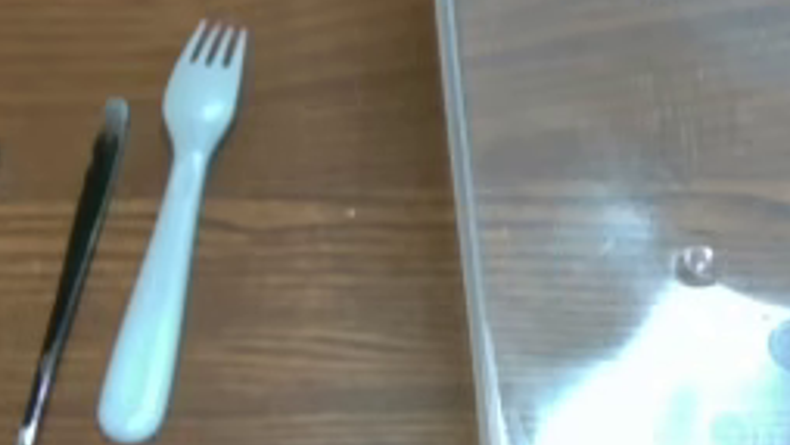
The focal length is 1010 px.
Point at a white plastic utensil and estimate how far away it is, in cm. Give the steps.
Pixel: (200, 94)
Opposite edges: (127, 444), (217, 24)
Span in pixels = √((217 − 127)² + (444 − 24)²) = 430 px
Real span ≈ 15.8 cm
Depth = focal length × real span ÷ span in pixels = 1010 × 15.8 ÷ 430 = 37.1 cm
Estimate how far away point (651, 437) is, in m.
0.34
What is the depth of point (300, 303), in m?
0.35
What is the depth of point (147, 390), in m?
0.33
